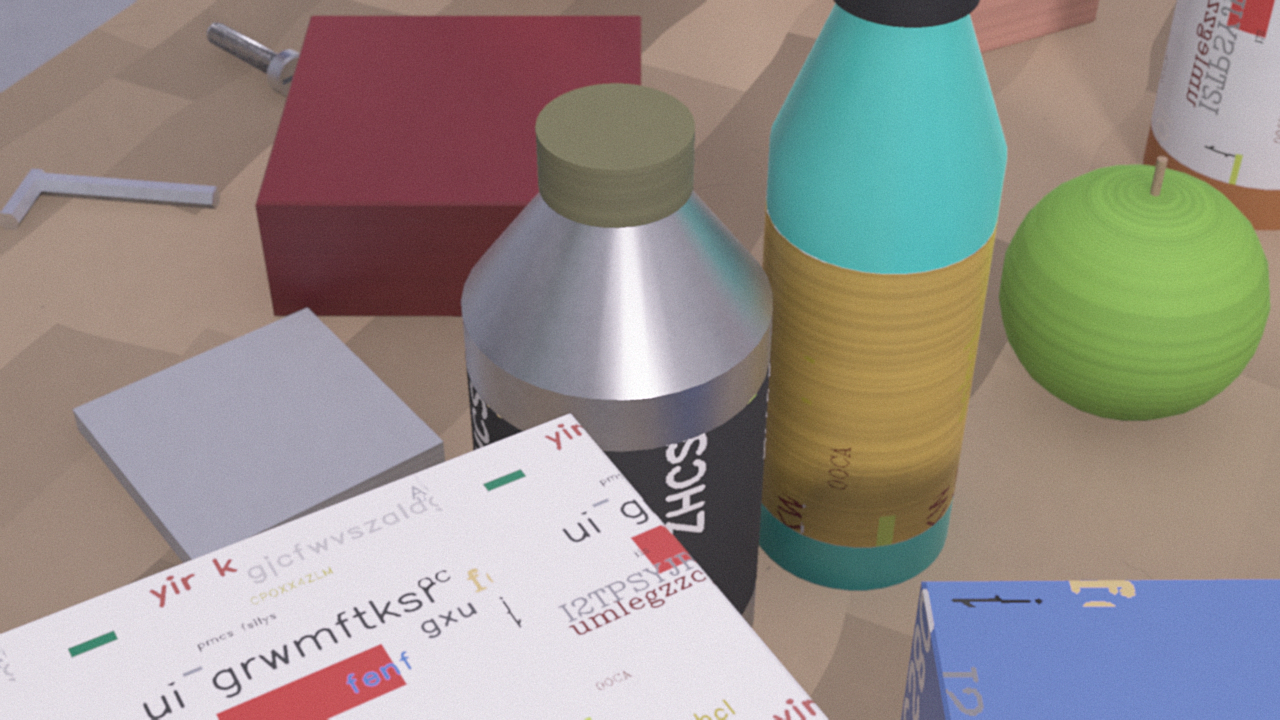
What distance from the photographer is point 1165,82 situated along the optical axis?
0.54 metres

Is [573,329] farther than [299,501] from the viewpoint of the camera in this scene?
No

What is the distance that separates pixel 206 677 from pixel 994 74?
45.9cm

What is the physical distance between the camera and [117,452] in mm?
449

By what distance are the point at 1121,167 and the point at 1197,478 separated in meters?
0.08

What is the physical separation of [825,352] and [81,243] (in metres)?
0.26

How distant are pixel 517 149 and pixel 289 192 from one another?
64 mm

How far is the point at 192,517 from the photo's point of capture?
1.415 feet

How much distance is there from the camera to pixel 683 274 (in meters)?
0.34

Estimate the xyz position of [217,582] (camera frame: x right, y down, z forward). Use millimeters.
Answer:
(-51, 27, 211)

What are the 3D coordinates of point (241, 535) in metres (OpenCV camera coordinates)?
(-0.096, 0.042, 0.427)

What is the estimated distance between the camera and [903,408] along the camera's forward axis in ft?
1.27

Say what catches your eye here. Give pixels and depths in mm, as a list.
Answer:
- hex key [103, 191]: 544 mm
- tile [255, 435]: 454 mm

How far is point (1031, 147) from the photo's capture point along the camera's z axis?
0.57 m

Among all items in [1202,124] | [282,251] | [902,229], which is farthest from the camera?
[1202,124]

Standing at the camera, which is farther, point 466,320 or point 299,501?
point 299,501

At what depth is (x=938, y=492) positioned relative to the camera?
1.350ft

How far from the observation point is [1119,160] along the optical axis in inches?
22.21
